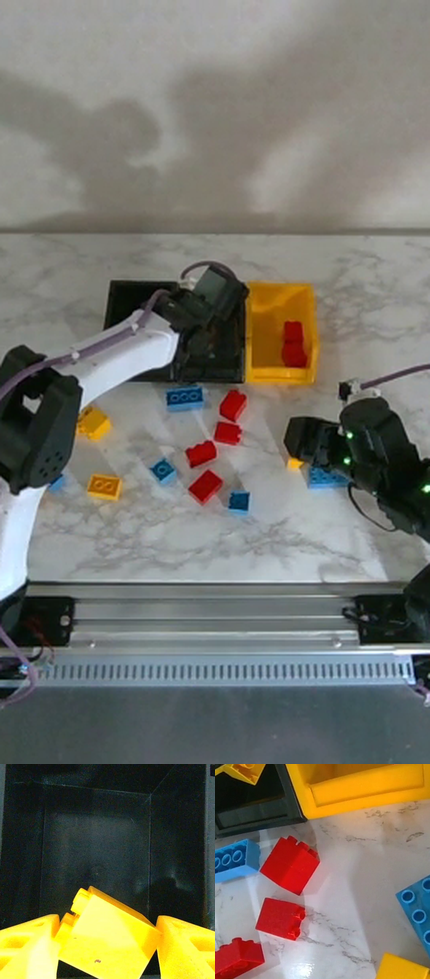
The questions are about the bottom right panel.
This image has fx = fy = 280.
camera to the point at (280, 848) distance pls
Measure in metres. Just the number. Answer: 0.259
Tell me if the yellow-orange plastic bin near (368, 787) is nearer to the camera than 0.12 meters. Return a boolean. Answer: False
From the yellow-orange plastic bin near (368, 787), how far is the point at (413, 816) in metres? Just the number. Answer: 0.047
